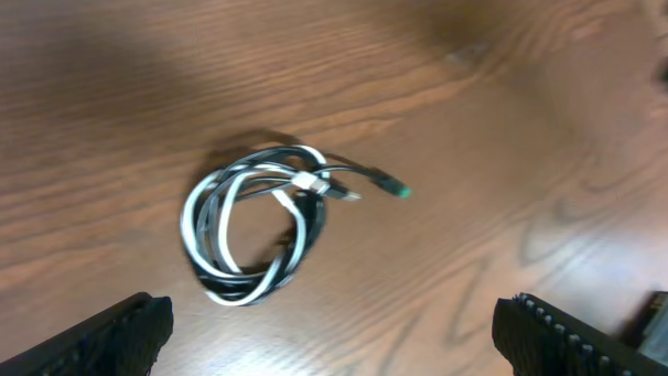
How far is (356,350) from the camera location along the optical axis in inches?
12.70

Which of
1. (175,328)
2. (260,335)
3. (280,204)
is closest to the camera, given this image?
(175,328)

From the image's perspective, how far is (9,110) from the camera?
251mm

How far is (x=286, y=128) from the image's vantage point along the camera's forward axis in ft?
1.094

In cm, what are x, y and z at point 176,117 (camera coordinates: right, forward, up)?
(-13.0, 29.6, 5.8)

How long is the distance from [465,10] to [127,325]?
0.516 m

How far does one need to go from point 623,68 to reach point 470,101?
37.9 centimetres

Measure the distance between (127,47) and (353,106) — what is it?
20.6 cm

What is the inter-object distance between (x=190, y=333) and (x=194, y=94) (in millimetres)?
194

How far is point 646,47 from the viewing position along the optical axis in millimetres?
650

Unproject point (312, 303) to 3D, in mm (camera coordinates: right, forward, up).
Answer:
(-19, 314, -101)

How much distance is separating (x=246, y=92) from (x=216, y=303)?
0.184m

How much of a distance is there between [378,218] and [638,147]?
0.515 meters

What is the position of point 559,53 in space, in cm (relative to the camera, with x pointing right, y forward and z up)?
(34.0, 53.3, 20.3)

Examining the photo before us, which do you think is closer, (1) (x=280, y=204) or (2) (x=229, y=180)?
(2) (x=229, y=180)

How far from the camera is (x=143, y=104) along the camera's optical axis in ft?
0.941

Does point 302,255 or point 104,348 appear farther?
point 302,255

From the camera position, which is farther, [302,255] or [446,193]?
[446,193]

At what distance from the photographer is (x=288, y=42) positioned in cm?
35.0

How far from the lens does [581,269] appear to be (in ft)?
1.534

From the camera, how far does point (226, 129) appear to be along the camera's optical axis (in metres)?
0.311

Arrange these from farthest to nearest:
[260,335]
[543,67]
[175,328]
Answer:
1. [543,67]
2. [260,335]
3. [175,328]

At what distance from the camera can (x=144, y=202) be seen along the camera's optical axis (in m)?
0.275
